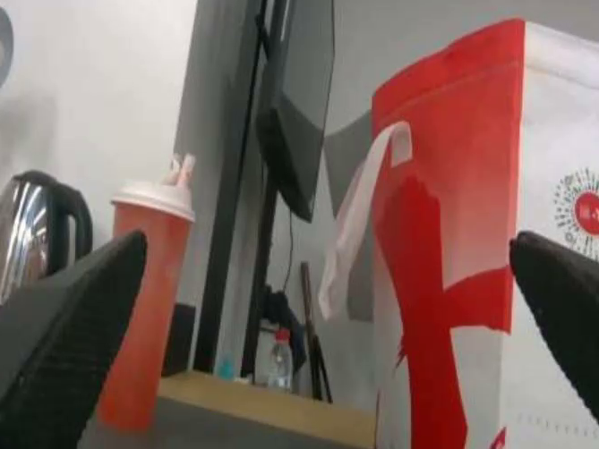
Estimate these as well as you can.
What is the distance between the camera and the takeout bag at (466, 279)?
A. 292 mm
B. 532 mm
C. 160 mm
A.
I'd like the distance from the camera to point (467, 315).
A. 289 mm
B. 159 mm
A.
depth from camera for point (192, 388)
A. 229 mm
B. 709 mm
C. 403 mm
B.
